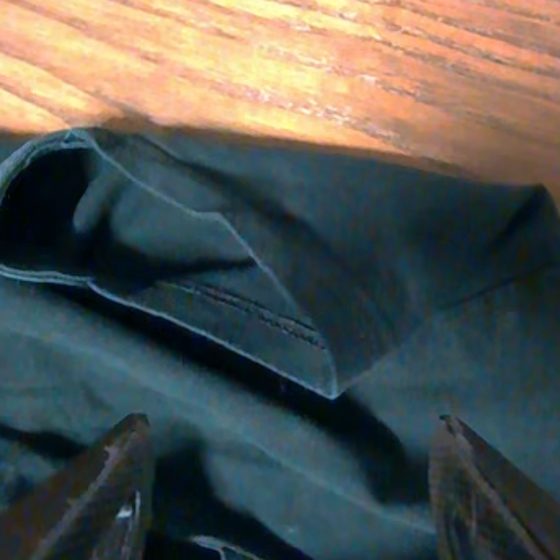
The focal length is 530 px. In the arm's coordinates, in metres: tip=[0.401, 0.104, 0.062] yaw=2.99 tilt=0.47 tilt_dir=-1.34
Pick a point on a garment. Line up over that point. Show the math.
Garment: pixel (360, 338)
Spot straight below the gripper: (327, 391)
Offset right in the image ≈ 0.008 m
Offset up in the image ≈ 0.014 m
Image right, in the arm's axes = (cos(yaw), sin(yaw)) = (cos(2.99), sin(2.99)) = (-0.989, 0.151)
Image up, in the arm's axes = (-sin(yaw), cos(yaw)) = (-0.151, -0.989)
Move = offset right × image right + offset up × image up = 0.008 × (-0.989, 0.151) + 0.014 × (-0.151, -0.989) = (-0.010, -0.013) m
Target = tip + move = (0.401, 0.104) + (-0.010, -0.013) = (0.391, 0.091) m
Distance to move = √((-0.010)² + (-0.013)²) = 0.016 m
Lined up to begin with (within 0.02 m)? 0.016 < 0.02, so yes
